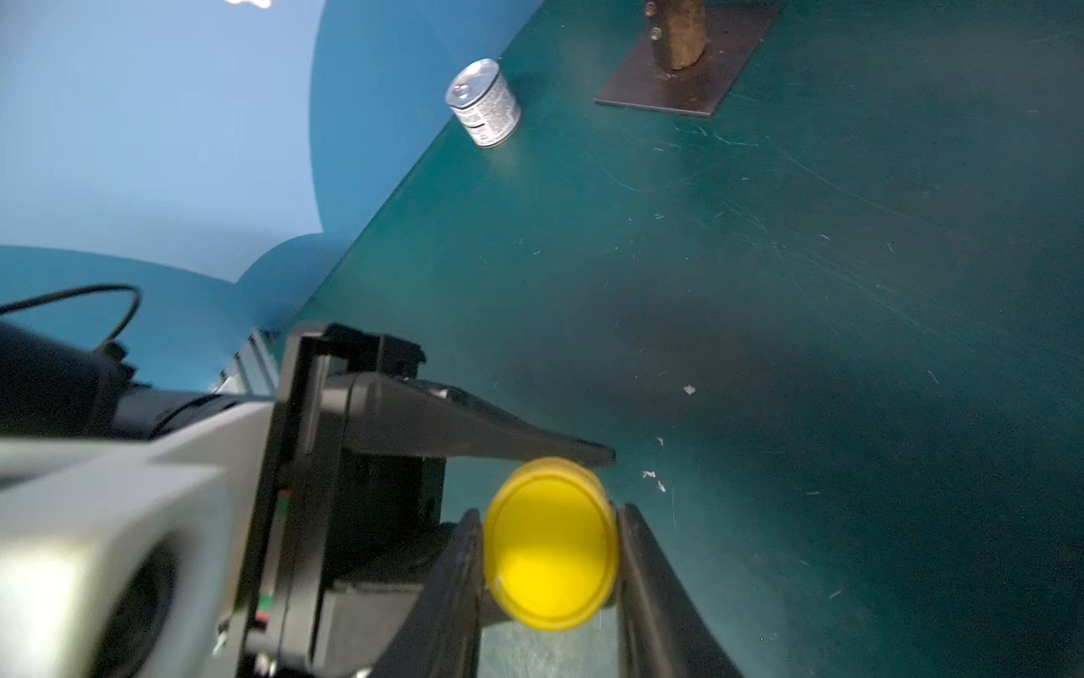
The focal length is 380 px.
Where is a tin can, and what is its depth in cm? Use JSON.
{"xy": [484, 103], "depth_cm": 45.6}
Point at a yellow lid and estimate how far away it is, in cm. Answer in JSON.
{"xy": [551, 543], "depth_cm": 8.7}
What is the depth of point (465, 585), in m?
0.07
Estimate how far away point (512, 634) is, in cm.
24.9
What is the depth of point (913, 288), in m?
0.23
